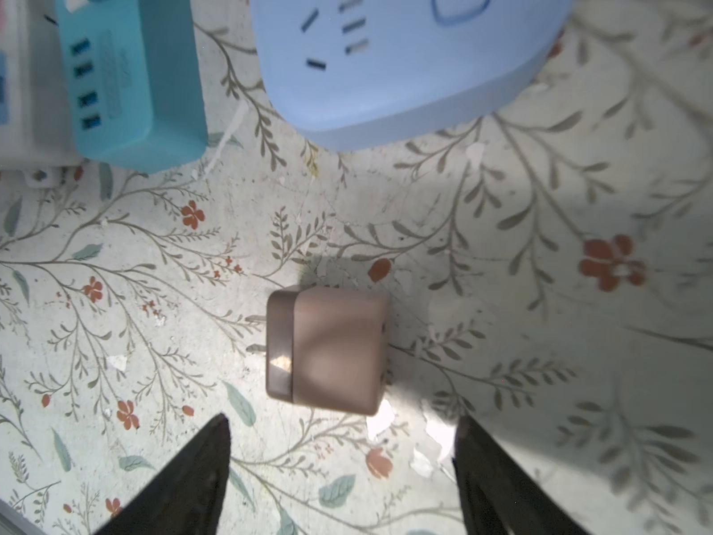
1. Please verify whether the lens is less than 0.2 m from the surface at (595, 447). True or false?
true
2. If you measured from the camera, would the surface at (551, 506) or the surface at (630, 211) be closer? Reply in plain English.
Closer: the surface at (551, 506)
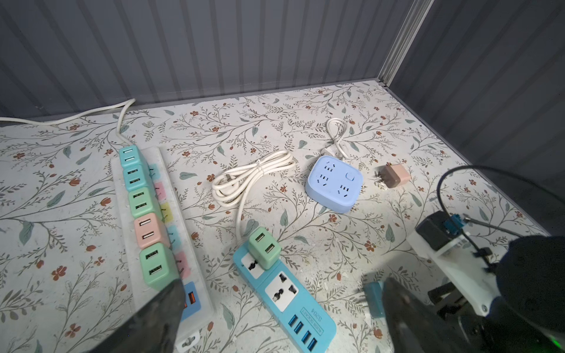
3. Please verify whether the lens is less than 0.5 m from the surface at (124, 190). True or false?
true
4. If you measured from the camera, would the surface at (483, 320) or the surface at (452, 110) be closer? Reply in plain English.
Closer: the surface at (483, 320)
